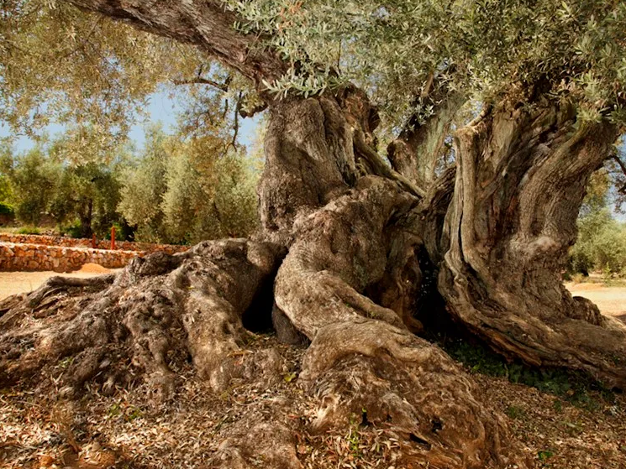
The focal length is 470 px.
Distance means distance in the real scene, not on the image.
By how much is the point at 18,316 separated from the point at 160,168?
68.9ft

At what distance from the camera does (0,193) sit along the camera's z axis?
1486 inches

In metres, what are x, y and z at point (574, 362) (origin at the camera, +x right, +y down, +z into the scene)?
(2.87, 1.41, 4.95)

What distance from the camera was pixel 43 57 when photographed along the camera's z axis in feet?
30.0

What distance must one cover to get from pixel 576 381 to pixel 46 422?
5.20 metres

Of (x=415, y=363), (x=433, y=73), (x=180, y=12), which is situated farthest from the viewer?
(x=433, y=73)

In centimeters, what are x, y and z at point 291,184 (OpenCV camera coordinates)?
(-27, -66, 623)

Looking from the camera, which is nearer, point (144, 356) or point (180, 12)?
point (144, 356)

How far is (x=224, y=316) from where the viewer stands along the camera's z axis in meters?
4.55

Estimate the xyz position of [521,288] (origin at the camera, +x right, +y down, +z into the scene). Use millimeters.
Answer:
(2591, 667, 5640)

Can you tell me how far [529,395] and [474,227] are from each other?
6.76ft

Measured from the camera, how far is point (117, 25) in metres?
9.66

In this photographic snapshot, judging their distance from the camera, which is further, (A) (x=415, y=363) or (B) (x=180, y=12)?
(B) (x=180, y=12)

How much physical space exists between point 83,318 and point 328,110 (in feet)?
13.7

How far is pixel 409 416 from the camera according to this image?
10.5 feet

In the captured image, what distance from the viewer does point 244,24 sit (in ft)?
18.6

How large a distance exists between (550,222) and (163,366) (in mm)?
4787

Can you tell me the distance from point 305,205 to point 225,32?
257 centimetres

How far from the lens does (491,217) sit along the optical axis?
5.90 meters

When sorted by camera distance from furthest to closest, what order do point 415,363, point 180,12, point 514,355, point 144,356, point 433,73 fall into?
point 433,73, point 180,12, point 514,355, point 144,356, point 415,363

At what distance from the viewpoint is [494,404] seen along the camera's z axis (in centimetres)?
416

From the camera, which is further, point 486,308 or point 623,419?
point 486,308

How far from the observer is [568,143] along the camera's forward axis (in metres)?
5.47
